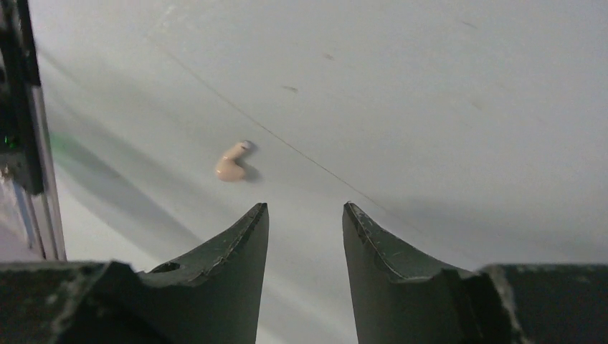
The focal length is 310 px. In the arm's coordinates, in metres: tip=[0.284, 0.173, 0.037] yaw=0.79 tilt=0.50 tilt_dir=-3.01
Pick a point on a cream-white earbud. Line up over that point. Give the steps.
Cream-white earbud: pixel (229, 171)
Where the gripper would land: (326, 177)
Error right in the picture ≈ -0.067 m
Error up in the picture ≈ -0.014 m
Picture right, in the arm's axes = (cos(yaw), sin(yaw)) = (cos(0.79), sin(0.79)) = (0.704, 0.710)
Picture up, in the arm's axes = (-sin(yaw), cos(yaw)) = (-0.710, 0.704)
Move = error right × picture right + error up × picture up = -0.067 × (0.704, 0.710) + (-0.014) × (-0.710, 0.704) = (-0.037, -0.057) m
Goal = tip + move = (0.284, 0.173) + (-0.037, -0.057) = (0.247, 0.116) m
Distance to move = √((-0.037)² + (-0.057)²) = 0.068 m
Lined up already (within 0.02 m)? 0.068 ≥ 0.02, so no
